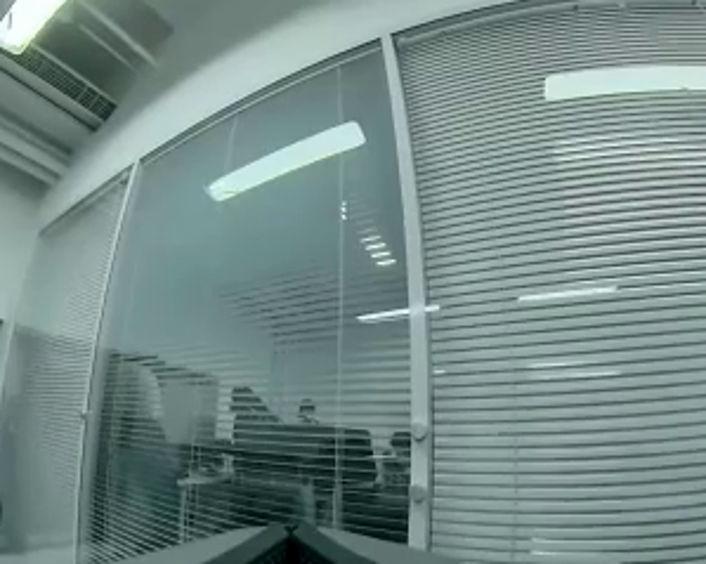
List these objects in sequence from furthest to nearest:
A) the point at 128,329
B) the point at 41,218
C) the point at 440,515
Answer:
the point at 41,218 → the point at 128,329 → the point at 440,515

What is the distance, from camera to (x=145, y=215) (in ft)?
3.796

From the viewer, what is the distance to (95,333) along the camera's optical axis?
40.44 inches

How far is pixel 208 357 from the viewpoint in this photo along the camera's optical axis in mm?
810

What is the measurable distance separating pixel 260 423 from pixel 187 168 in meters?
0.905

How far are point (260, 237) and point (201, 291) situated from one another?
0.218m

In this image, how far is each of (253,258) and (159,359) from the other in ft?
1.293

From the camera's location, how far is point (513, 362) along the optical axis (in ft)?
1.817

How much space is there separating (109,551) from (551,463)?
1.145 m

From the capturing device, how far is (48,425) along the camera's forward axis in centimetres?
99.6

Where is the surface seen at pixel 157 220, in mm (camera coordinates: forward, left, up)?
(1108, 647, 230)

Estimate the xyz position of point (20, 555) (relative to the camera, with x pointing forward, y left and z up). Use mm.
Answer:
(829, 1430, -1109)

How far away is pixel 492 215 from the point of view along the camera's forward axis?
26.17 inches

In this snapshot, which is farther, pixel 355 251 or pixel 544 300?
pixel 355 251

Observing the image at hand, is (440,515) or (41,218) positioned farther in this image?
(41,218)

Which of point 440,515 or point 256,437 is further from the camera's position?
point 256,437

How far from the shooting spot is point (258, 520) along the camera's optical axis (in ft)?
1.956

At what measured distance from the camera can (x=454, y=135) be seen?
765 mm

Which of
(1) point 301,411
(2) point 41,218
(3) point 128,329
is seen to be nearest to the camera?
(1) point 301,411

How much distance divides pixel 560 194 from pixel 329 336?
51.0 centimetres

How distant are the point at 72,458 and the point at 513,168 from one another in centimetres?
149.1

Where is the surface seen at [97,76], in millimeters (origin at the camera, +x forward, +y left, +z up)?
(1989, 1635, 1492)

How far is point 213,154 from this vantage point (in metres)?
1.107
